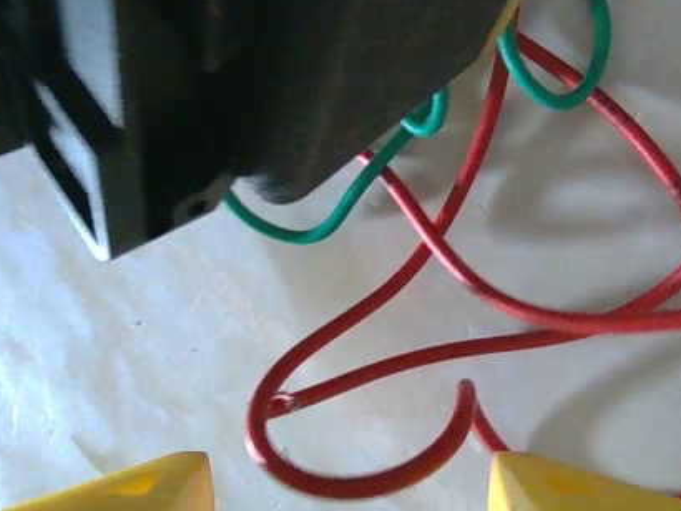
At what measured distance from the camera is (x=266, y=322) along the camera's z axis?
0.149 meters

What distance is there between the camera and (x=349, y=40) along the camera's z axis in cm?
6.2

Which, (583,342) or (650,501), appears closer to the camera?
(650,501)

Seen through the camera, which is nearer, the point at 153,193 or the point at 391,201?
the point at 153,193

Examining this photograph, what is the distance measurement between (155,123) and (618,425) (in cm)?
10.4

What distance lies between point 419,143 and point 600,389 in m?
0.060

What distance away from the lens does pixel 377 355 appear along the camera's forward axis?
140 millimetres

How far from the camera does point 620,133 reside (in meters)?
0.119

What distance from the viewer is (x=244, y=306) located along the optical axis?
15.0cm

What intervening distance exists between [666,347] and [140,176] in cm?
10.0

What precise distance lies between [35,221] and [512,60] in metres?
0.124

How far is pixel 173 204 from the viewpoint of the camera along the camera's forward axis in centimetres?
7.7

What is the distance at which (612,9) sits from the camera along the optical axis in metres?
0.118

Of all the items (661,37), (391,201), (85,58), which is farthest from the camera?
(391,201)

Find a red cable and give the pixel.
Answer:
(344, 486)

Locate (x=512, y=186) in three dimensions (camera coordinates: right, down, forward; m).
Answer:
(0.034, -0.014, 0.127)

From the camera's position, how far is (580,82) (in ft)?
0.392

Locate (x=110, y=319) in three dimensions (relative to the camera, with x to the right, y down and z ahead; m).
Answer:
(-0.057, 0.016, 0.163)
